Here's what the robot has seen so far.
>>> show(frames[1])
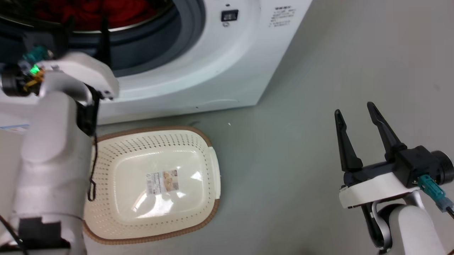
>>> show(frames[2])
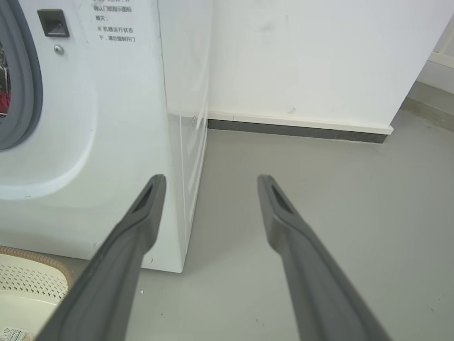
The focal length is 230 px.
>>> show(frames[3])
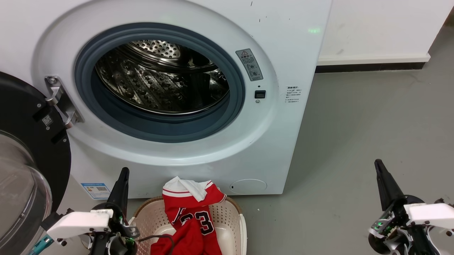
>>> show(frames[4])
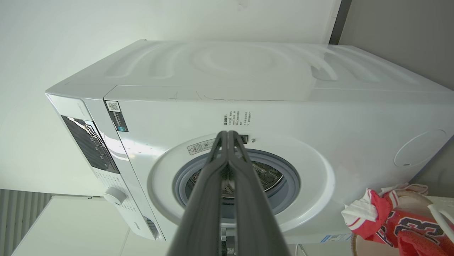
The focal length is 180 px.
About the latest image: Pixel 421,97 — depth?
About 321 millimeters.
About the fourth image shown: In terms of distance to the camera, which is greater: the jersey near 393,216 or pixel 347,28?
Pixel 347,28.
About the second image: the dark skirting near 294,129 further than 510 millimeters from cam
Yes.
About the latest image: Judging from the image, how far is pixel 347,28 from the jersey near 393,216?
About 729 millimeters.
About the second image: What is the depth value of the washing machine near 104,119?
About 233 millimeters.
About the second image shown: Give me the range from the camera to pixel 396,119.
About 1092 millimeters.
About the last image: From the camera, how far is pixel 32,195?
About 1442 millimeters.
